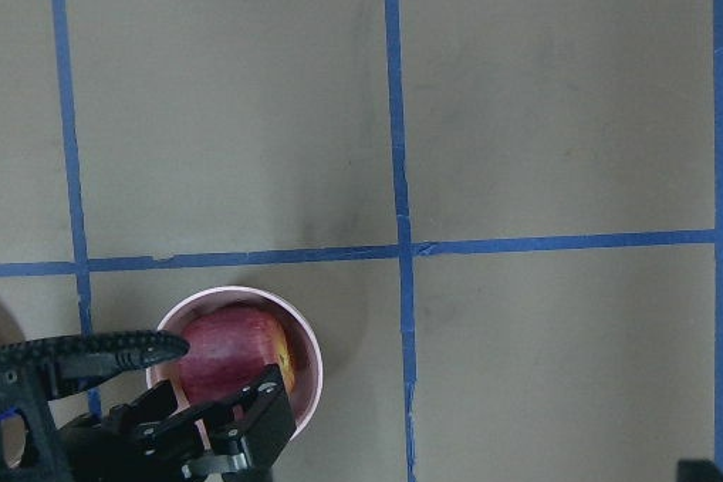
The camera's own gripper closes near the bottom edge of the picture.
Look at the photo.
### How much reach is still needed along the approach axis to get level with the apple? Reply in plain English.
26.9 cm ahead.

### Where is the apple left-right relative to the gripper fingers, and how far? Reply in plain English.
Estimate: 13.5 cm to the left.

